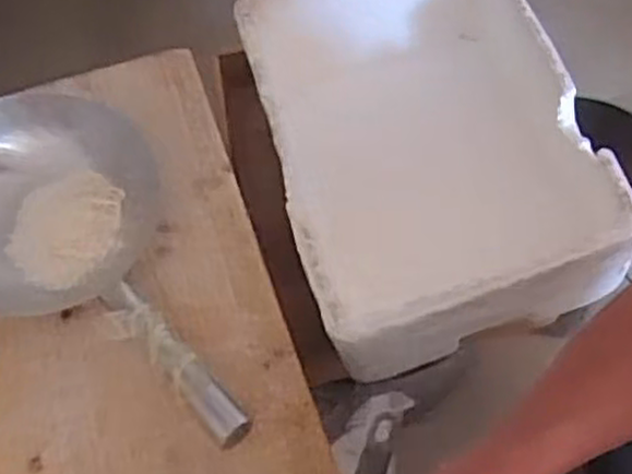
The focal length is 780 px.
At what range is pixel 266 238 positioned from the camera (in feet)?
3.771

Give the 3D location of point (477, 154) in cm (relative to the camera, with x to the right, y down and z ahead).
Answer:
(22.5, -11.5, 106.9)

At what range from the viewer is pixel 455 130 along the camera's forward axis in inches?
42.40

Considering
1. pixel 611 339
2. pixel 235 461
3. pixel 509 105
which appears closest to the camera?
pixel 611 339

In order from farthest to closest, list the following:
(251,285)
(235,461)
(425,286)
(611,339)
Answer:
(425,286)
(251,285)
(235,461)
(611,339)

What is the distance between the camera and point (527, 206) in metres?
1.024

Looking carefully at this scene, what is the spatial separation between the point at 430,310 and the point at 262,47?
42.8 cm

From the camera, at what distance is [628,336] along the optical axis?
0.478m

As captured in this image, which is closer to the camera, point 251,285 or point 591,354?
point 591,354

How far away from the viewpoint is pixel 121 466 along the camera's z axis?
0.815 m

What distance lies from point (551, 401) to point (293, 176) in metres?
0.588

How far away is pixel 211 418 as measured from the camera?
2.579ft

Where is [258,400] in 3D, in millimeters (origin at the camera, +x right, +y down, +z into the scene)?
(-50, 157, 825)

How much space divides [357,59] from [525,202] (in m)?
0.302

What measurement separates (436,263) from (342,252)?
0.119 m

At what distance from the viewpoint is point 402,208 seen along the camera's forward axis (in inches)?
41.21

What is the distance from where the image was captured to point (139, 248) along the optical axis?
3.027ft

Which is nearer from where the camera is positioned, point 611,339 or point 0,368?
point 611,339

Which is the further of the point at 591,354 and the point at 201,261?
the point at 201,261

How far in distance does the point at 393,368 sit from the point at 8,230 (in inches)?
17.24

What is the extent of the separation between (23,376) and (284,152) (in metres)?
0.380

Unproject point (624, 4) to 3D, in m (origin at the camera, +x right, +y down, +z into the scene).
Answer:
(0.810, -0.611, 1.906)

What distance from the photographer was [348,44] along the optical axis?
41.59 inches
